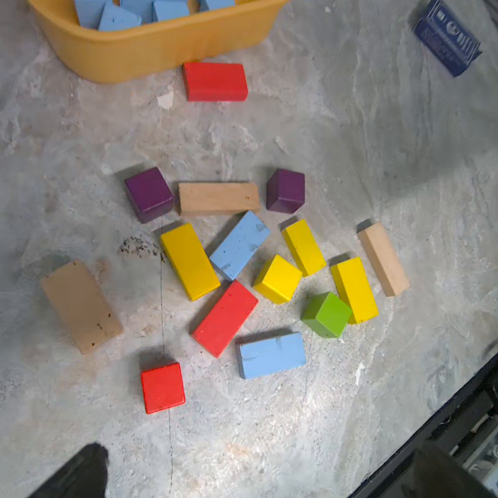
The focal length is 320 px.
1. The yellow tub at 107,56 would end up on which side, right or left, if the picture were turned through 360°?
left
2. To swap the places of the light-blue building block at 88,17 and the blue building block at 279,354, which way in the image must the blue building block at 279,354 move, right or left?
left
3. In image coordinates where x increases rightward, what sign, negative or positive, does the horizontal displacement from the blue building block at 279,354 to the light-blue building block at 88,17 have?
negative
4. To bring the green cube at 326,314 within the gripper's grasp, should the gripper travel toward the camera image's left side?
no
